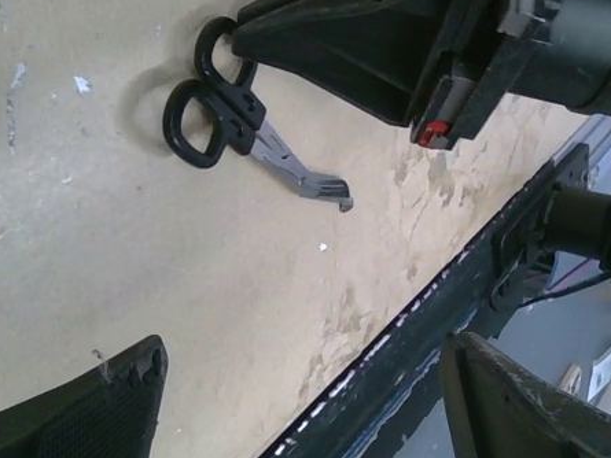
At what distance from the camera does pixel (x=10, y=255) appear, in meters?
0.213
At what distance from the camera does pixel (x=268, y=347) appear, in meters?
0.327
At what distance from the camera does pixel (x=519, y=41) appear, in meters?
0.169
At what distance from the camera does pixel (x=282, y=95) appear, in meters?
0.289
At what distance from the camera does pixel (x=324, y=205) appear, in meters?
0.333
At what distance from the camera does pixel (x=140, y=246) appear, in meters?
0.251
